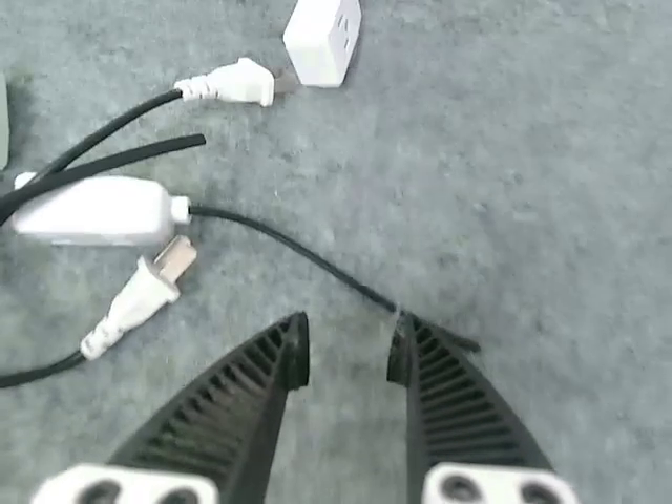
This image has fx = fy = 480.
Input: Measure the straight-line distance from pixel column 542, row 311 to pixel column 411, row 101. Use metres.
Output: ~0.116 metres.
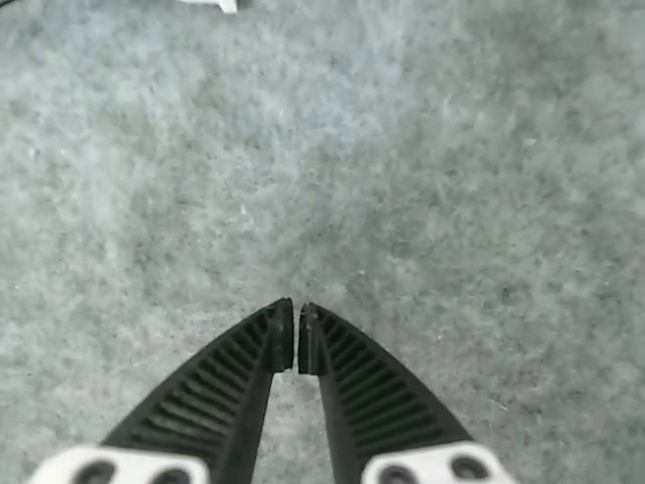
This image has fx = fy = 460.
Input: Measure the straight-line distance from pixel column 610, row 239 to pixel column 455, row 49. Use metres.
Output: ~0.069 metres.
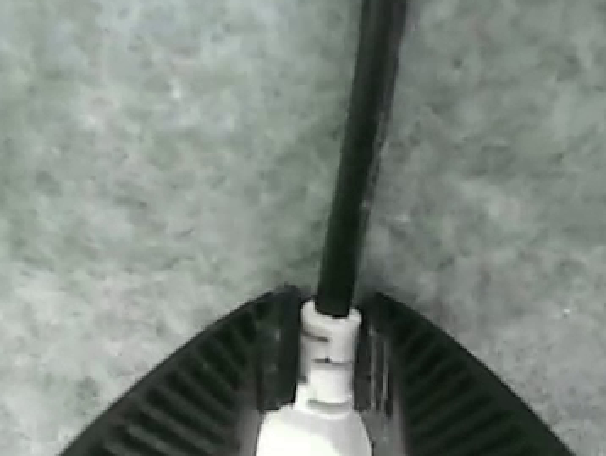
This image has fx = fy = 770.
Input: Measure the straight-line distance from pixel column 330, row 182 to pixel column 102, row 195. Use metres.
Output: ~0.034 metres.
